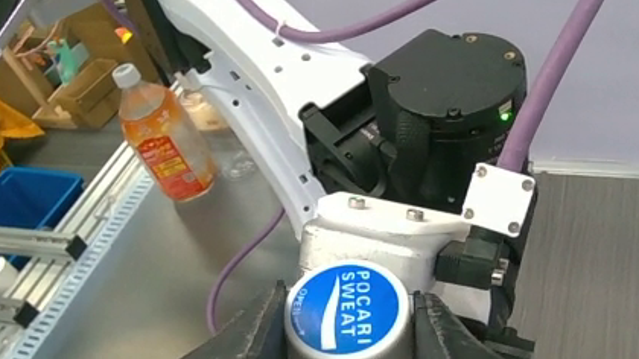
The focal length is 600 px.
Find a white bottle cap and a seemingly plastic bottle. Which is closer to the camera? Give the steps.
White bottle cap: at (349, 311), depth ≈ 13.2 cm
Seemingly plastic bottle: at (162, 136), depth ≈ 77.9 cm
Compare the depths: 13.2 < 77.9
Closer to the camera: white bottle cap
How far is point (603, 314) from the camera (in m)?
0.602
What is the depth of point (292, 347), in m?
0.130
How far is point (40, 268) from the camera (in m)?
0.861
